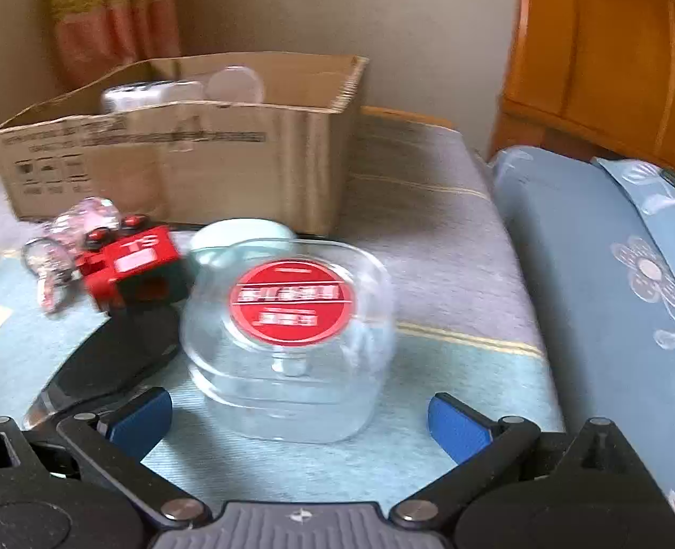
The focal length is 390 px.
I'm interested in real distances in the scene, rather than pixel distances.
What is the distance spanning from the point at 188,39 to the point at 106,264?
92.8cm

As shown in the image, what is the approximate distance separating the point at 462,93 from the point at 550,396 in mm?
859

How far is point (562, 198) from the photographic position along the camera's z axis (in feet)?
1.810

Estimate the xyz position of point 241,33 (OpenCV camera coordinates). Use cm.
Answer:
(-21.8, -59.0, 81.9)

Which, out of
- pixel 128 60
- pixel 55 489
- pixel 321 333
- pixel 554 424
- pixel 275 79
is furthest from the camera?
pixel 128 60

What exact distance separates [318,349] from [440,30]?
88.8cm

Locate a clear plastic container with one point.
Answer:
(291, 341)

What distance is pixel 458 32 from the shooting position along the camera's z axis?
0.750m

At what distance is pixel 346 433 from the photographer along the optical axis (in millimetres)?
142

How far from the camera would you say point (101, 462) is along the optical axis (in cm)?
6.1

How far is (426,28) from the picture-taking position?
2.491 ft

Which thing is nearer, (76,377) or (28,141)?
(76,377)

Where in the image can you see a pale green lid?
(240, 237)

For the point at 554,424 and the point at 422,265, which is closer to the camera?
the point at 554,424

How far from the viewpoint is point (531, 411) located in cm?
15.5

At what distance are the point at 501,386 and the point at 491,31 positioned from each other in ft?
2.849

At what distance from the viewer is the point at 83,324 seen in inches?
6.69

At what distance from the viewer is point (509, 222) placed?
0.591 metres

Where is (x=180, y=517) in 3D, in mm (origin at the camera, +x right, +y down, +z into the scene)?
(-24, 38, 50)
